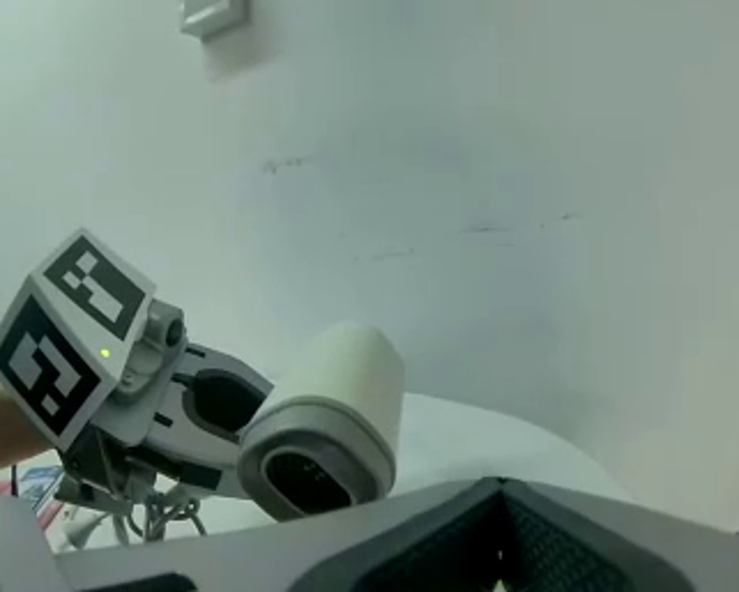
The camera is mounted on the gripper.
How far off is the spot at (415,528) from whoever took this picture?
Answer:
7.5cm
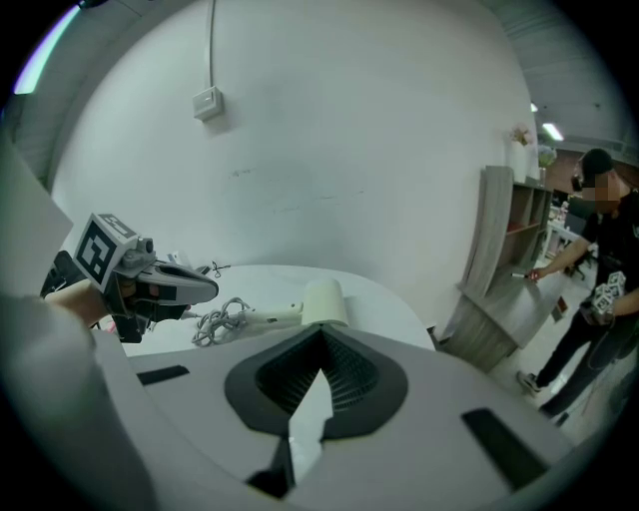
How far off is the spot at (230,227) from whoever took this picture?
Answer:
47.4cm
